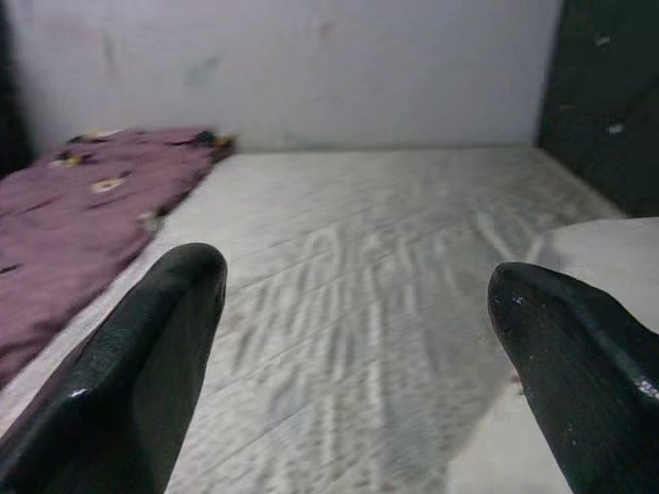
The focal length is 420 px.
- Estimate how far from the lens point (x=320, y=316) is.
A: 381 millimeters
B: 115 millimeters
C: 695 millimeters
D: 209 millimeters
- C: 695 millimeters
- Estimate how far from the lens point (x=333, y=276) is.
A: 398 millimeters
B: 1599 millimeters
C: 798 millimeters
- C: 798 millimeters
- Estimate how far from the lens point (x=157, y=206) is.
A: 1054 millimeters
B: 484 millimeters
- A: 1054 millimeters
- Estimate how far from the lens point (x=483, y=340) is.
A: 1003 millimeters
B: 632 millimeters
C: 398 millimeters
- B: 632 millimeters
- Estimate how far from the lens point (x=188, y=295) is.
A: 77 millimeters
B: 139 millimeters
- A: 77 millimeters
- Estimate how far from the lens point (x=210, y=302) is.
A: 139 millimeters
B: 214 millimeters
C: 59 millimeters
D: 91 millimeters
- D: 91 millimeters
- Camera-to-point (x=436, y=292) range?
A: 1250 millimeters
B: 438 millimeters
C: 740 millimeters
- C: 740 millimeters
